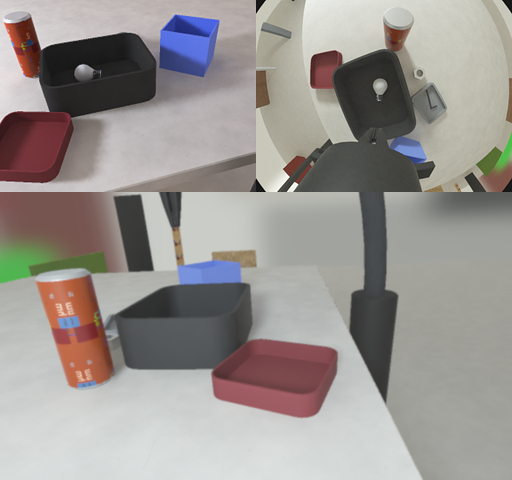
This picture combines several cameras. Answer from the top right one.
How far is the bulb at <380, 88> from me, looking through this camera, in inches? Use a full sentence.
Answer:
The z-distance from the camera to the bulb at <380, 88> is 9.0 inches.
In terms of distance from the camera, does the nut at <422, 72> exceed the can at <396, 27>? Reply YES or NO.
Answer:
YES.
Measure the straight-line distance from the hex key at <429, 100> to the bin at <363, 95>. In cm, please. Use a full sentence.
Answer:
In the real scene, the hex key at <429, 100> and the bin at <363, 95> are separated by 19.7 centimeters, point to point.
